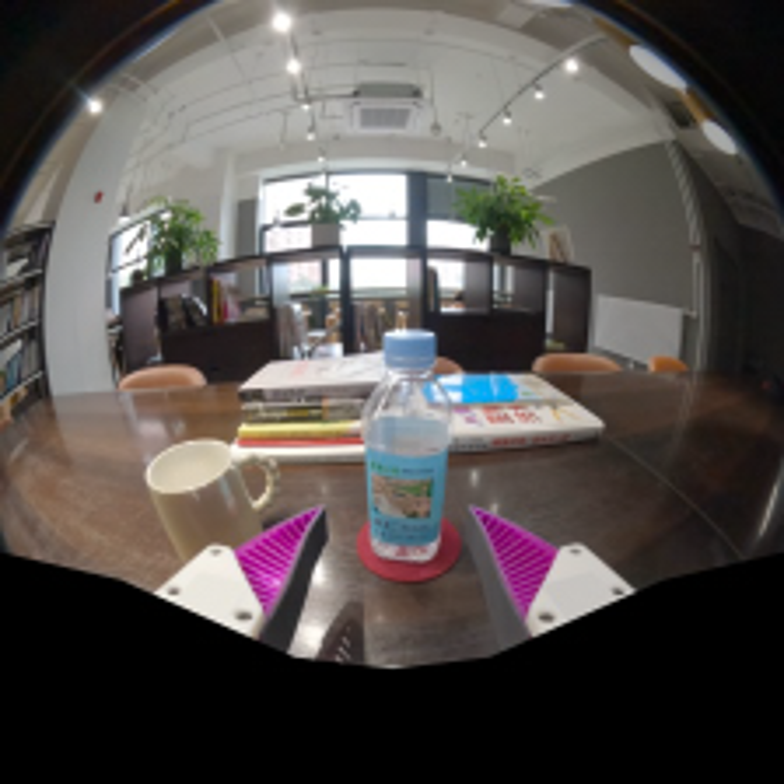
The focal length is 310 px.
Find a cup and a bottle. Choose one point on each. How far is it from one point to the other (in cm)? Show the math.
Cup: pixel (201, 495), depth ≈ 16.6 cm
Bottle: pixel (407, 418), depth ≈ 17.6 cm
Difference in the image plane ≈ 14.7 cm
Depth difference = 17.6 - 16.6 = 1.0 cm
Straight-line distance = √(difference in the image plane² + depth difference²) = √(14.7² + 1.0²) = 14.7 cm
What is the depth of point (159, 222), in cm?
121.4
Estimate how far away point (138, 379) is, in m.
0.710
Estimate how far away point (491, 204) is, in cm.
143.1
